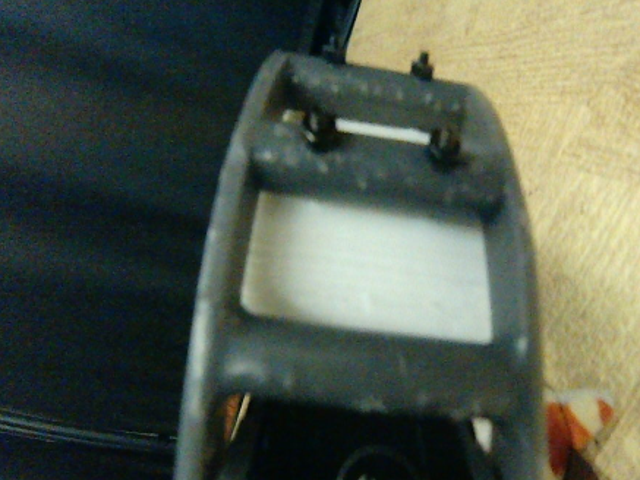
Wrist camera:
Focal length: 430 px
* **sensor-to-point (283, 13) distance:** 20.7 inches
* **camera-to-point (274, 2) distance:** 20.5 inches
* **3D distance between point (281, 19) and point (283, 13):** 0.3 inches
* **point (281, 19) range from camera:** 20.7 inches
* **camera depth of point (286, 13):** 20.7 inches
